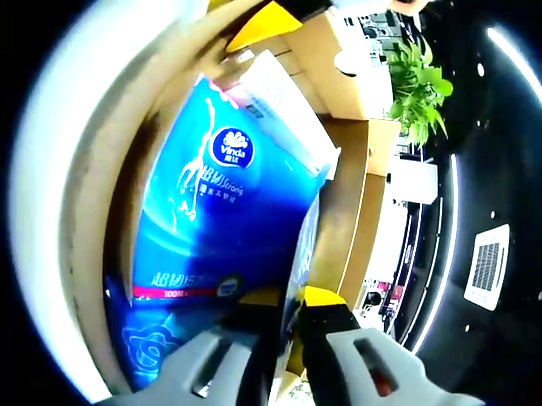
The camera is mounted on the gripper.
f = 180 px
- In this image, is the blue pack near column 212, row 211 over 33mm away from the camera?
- Yes.
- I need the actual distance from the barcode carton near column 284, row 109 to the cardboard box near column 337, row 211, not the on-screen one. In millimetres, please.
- 102mm.
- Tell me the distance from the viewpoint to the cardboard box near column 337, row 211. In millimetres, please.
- 155mm.
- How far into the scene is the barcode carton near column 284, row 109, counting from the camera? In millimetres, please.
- 87mm.
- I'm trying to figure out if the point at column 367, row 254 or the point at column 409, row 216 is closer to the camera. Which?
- The point at column 367, row 254.
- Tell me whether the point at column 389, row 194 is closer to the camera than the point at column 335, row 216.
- No.
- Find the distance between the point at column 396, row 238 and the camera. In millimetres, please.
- 900mm.
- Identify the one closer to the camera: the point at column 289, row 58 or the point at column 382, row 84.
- The point at column 289, row 58.
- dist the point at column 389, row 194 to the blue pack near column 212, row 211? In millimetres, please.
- 5378mm.
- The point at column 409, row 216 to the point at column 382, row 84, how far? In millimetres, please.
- 5113mm.
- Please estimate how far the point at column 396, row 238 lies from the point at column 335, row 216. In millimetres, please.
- 994mm.
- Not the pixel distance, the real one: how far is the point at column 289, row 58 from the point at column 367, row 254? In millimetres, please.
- 292mm.
